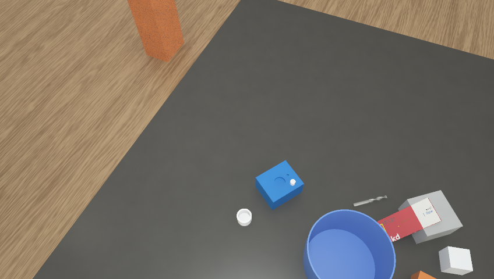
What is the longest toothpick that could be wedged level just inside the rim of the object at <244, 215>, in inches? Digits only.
1.1

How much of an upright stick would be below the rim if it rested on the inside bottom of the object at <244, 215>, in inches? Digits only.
0.7

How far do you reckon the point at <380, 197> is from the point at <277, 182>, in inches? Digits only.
9.9

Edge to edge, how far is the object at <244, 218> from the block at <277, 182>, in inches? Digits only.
2.0

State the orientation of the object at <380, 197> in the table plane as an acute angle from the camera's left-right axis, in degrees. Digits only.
14

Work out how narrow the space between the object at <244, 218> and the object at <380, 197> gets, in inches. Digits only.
9.5

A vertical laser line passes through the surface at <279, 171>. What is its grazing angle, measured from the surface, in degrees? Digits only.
90

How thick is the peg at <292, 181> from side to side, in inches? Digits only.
0.5

